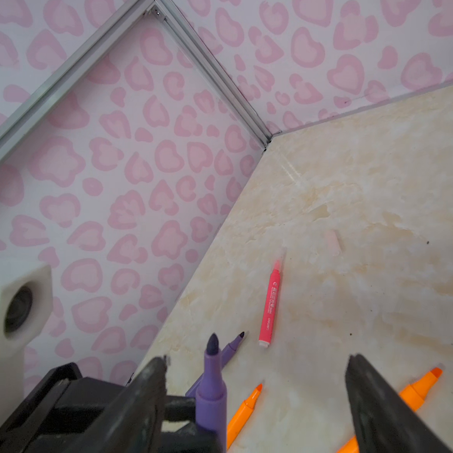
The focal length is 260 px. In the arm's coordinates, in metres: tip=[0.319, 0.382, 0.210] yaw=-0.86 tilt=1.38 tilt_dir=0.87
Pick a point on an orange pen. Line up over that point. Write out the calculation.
Orange pen: pixel (245, 410)
Spot straight below the gripper: below the image
Gap right in the image ≈ -0.169 m
Gap up in the image ≈ 0.055 m
Image right, in the arm's axes = (cos(yaw), sin(yaw)) = (cos(-0.86), sin(-0.86)) = (0.652, -0.758)
Image up, in the arm's axes = (-sin(yaw), cos(yaw)) = (0.758, 0.652)
Move = gap right * image right + gap up * image up = -0.169 * (0.652, -0.758) + 0.055 * (0.758, 0.652) = (-0.068, 0.164) m
Goal = tip + move = (0.319, 0.382) + (-0.068, 0.164) = (0.251, 0.546) m
Length of the move = sqrt((-0.068)^2 + 0.164^2) = 0.178 m
Lined up before the move (within 0.02 m)? 0.178 >= 0.02, so no
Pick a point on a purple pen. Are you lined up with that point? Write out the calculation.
Purple pen: pixel (211, 389)
Spot straight below the gripper: below the image
Gap right in the image ≈ -0.037 m
Gap up in the image ≈ 0.005 m
Image right, in the arm's axes = (cos(yaw), sin(yaw)) = (cos(-0.86), sin(-0.86)) = (0.652, -0.758)
Image up, in the arm's axes = (-sin(yaw), cos(yaw)) = (0.758, 0.652)
Move = gap right * image right + gap up * image up = -0.037 * (0.652, -0.758) + 0.005 * (0.758, 0.652) = (-0.020, 0.031) m
Goal = tip + move = (0.319, 0.382) + (-0.020, 0.031) = (0.299, 0.413) m
Length of the move = sqrt((-0.020)^2 + 0.031^2) = 0.037 m
Lined up (within 0.02 m)? 0.037 >= 0.02, so no
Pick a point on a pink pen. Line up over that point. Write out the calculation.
Pink pen: pixel (273, 288)
Spot straight below the gripper: below the image
Gap right in the image ≈ -0.115 m
Gap up in the image ≈ 0.188 m
Image right, in the arm's axes = (cos(yaw), sin(yaw)) = (cos(-0.86), sin(-0.86)) = (0.652, -0.758)
Image up, in the arm's axes = (-sin(yaw), cos(yaw)) = (0.758, 0.652)
Move = gap right * image right + gap up * image up = -0.115 * (0.652, -0.758) + 0.188 * (0.758, 0.652) = (0.068, 0.210) m
Goal = tip + move = (0.319, 0.382) + (0.068, 0.210) = (0.387, 0.592) m
Length of the move = sqrt(0.068^2 + 0.210^2) = 0.221 m
Lined up before the move (within 0.02 m)? 0.221 >= 0.02, so no
